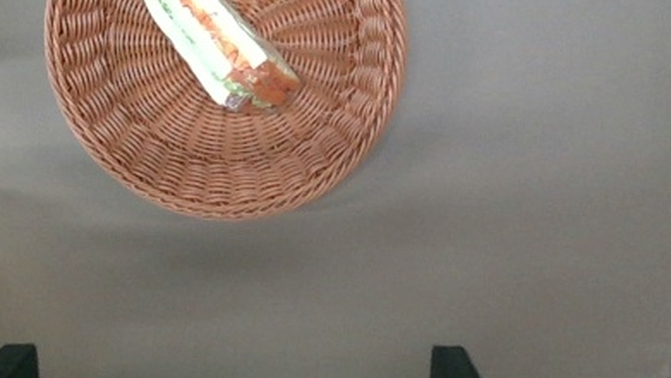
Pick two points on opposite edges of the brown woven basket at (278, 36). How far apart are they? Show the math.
Real size ≈ 28.8 cm
Edges: (47, 36), (404, 36)
Size in the image = 404 - 47 = 357 px
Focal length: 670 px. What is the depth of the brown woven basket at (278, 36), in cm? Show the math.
Depth = focal length * real size / size in the image = 670 * 28.8 / 357 = 54.1 cm
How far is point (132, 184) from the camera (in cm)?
56.5
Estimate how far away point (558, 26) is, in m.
0.575
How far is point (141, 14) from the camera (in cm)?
57.2
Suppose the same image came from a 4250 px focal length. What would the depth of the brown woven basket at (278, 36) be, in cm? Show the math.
Depth = focal length * real size / size in the image = 4250 * 28.8 / 357 = 342.9 cm
